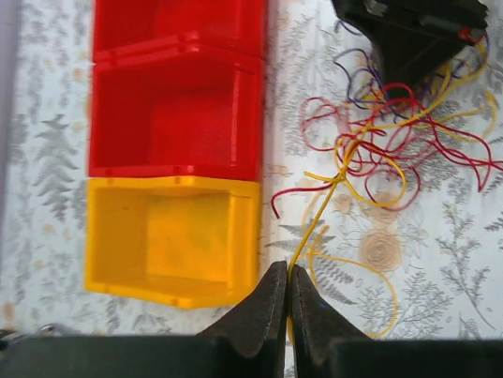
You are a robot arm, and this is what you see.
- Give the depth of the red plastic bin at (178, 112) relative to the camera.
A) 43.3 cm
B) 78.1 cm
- A
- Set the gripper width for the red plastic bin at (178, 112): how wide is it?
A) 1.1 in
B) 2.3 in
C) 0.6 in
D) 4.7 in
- D
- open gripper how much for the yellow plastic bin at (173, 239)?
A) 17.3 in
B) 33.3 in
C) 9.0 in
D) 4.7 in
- D
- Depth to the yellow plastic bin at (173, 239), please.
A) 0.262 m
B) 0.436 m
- B
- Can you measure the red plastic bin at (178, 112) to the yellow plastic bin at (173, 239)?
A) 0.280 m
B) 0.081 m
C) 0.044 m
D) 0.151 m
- D
